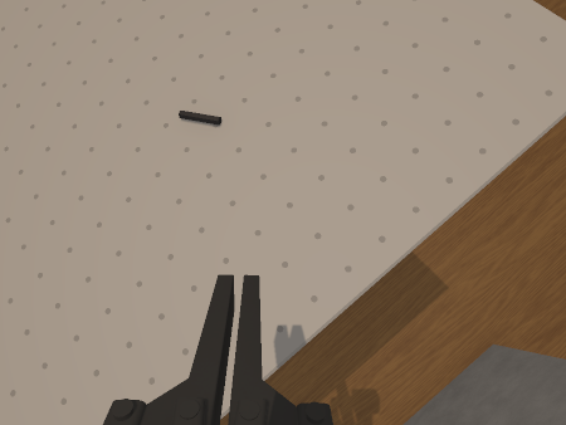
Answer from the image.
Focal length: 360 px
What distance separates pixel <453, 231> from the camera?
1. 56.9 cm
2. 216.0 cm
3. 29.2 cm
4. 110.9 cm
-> 4. 110.9 cm
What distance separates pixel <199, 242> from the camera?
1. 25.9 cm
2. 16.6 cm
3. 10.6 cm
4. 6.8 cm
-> 1. 25.9 cm
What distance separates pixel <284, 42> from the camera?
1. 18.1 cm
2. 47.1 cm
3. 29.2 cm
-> 3. 29.2 cm
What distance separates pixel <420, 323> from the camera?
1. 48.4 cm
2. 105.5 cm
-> 2. 105.5 cm
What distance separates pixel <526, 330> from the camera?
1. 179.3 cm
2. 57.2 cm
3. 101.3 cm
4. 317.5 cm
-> 3. 101.3 cm
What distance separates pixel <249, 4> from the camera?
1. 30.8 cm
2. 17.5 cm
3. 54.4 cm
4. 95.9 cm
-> 1. 30.8 cm
